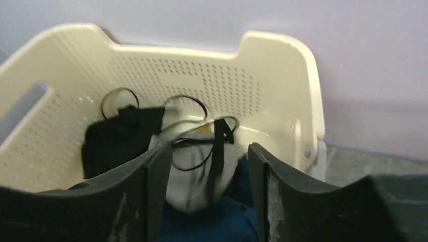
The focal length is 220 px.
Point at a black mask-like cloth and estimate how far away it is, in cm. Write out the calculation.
Pixel: (113, 138)
Edges: (81, 157), (162, 114)
Size in pixels = sqrt((162 - 81)^2 + (157 - 114)^2) = 92 px
Actual size: about 15.3 cm
Depth = focal length * actual size / size in pixels = 220 * 15.3 / 92 = 36.6 cm
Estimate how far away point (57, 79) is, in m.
0.326
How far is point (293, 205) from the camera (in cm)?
6.2
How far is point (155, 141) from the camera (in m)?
0.357
